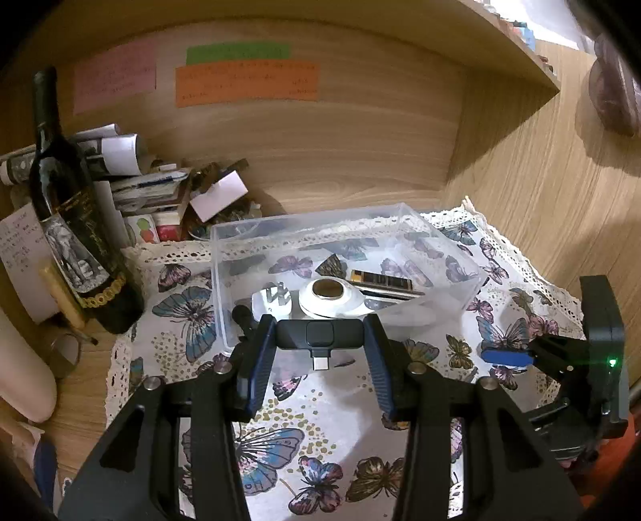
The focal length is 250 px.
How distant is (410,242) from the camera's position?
33.0 cm

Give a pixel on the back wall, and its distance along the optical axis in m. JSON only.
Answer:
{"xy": [341, 152], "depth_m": 0.382}

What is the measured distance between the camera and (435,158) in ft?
1.461

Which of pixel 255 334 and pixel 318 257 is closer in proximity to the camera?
pixel 255 334

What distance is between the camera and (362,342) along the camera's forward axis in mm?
114

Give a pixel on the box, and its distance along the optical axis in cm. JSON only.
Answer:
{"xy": [448, 249], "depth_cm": 26.1}

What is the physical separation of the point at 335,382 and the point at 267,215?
0.959 feet

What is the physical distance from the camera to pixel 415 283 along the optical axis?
12.10 inches

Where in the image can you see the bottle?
(72, 224)

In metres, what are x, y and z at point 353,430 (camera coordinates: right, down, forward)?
(0.026, 0.139, 0.163)

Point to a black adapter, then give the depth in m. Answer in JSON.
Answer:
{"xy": [319, 336], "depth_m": 0.114}

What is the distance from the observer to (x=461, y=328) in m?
0.251

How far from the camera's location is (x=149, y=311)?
0.222 metres

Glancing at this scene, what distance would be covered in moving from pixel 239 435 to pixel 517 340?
31.9 cm

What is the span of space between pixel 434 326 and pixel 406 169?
0.321 m

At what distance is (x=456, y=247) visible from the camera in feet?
0.829

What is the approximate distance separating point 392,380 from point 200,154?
36.0 centimetres

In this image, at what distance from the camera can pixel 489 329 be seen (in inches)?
9.86

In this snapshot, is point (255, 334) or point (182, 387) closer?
point (182, 387)

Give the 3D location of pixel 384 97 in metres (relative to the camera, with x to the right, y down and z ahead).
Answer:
(0.106, -0.269, 0.338)
